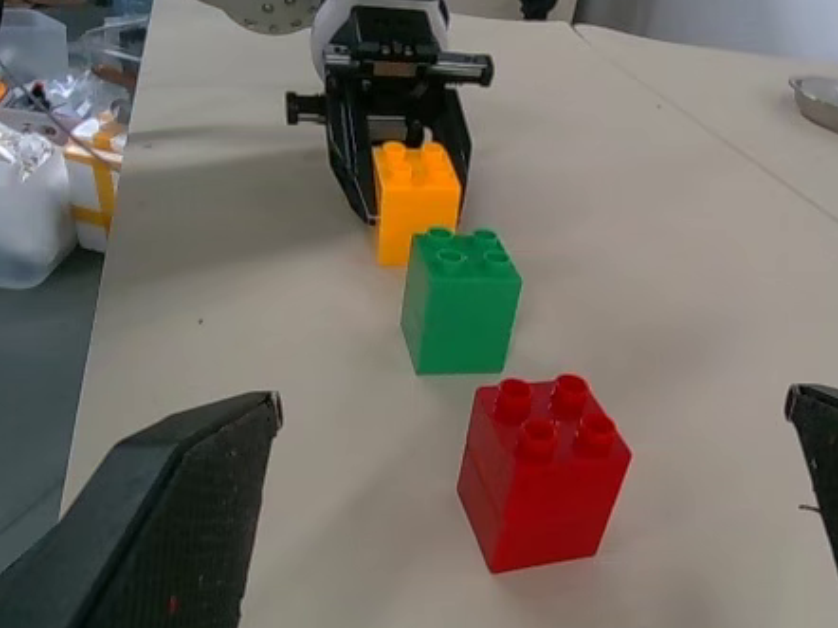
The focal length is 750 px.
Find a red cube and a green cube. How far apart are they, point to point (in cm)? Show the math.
Red cube: at (546, 458), depth ~ 17.6 cm
Green cube: at (463, 277), depth ~ 24.1 cm
Gap in the image plane ~ 5.4 cm
Depth gap = 24.1 - 17.6 = 6.5 cm
Total distance = sqrt(gap in the image plane**2 + depth gap**2) = sqrt(5.4**2 + 6.5**2) = 8.5 cm
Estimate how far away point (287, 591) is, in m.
0.18
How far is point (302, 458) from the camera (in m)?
0.21
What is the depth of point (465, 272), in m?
0.24
